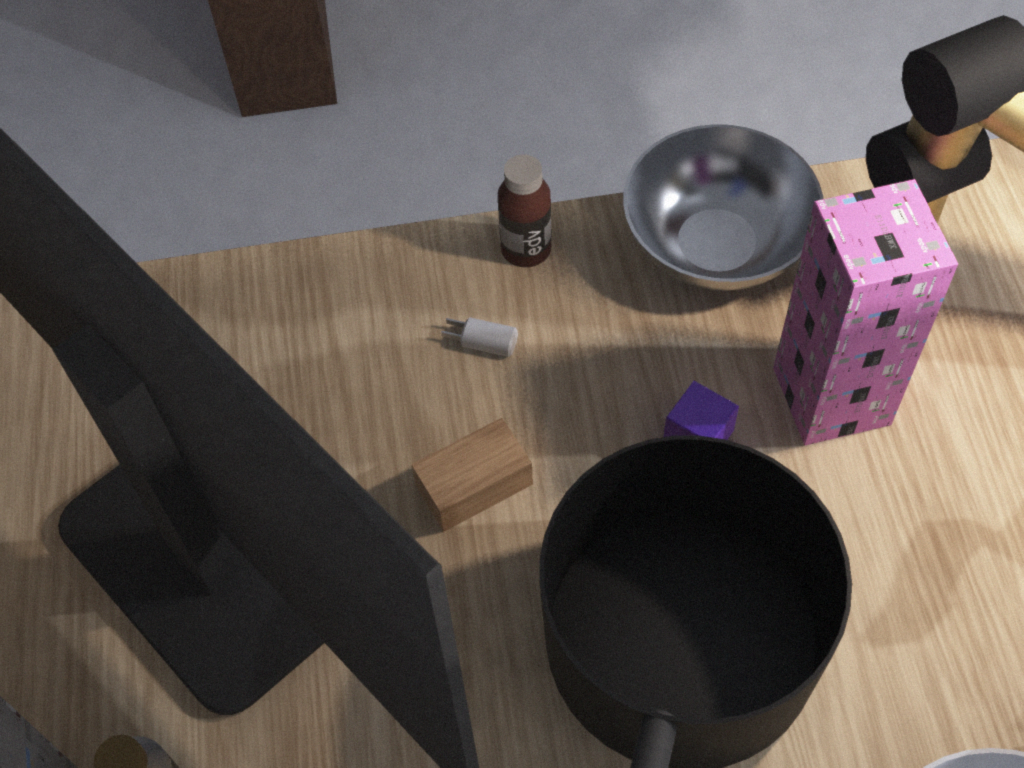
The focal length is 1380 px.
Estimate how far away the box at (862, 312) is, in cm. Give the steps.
Actual size ≈ 10.3 cm
Edge pixels: (791, 295), (930, 329)
Size in the image = sqrt((930 - 791)^2 + (329 - 295)^2) = 143 px
Depth = focal length * actual size / size in the image = 1380 * 10.3 / 143 = 99.4 cm
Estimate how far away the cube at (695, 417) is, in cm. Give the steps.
Actual size ≈ 4.7 cm
Edge pixels: (675, 406), (729, 436)
Size in the image = sqrt((729 - 675)^2 + (436 - 406)^2) = 62 px
Depth = focal length * actual size / size in the image = 1380 * 4.7 / 62 = 104.6 cm
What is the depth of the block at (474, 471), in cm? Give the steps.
Actual size ≈ 8.2 cm
Edge pixels: (424, 499), (521, 447)
Size in the image = sqrt((521 - 424)^2 + (499 - 447)^2) = 110 px
Depth = focal length * actual size / size in the image = 1380 * 8.2 / 110 = 102.9 cm
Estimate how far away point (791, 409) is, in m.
1.074
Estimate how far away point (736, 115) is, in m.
2.383
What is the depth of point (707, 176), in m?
1.179
